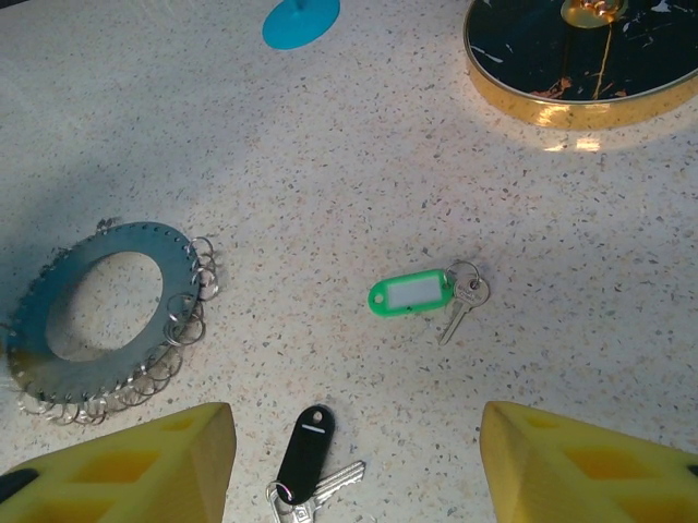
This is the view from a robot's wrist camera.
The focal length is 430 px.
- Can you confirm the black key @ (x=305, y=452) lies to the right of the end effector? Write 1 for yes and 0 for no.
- 0
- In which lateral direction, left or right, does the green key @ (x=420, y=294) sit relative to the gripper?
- Right
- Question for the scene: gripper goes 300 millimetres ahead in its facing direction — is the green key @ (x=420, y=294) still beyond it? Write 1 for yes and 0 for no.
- 0
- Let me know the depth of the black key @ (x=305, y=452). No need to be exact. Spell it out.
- Two hundred nineteen millimetres
